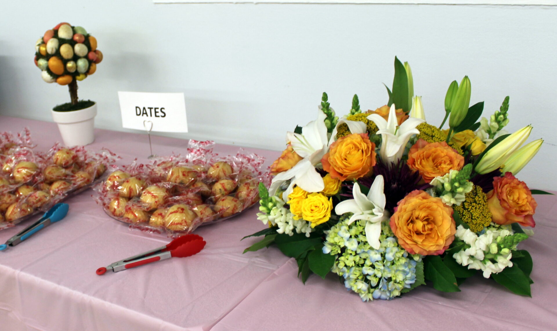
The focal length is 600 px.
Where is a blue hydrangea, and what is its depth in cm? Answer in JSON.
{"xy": [370, 261], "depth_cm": 96.6}
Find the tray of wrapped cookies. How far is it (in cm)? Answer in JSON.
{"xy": [182, 190], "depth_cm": 127.0}
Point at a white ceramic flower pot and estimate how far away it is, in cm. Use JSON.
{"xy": [76, 125], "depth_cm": 173.5}
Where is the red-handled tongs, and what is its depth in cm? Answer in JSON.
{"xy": [160, 253], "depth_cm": 111.7}
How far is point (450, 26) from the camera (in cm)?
141.3
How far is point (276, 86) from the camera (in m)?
1.691
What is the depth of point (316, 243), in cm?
104.6
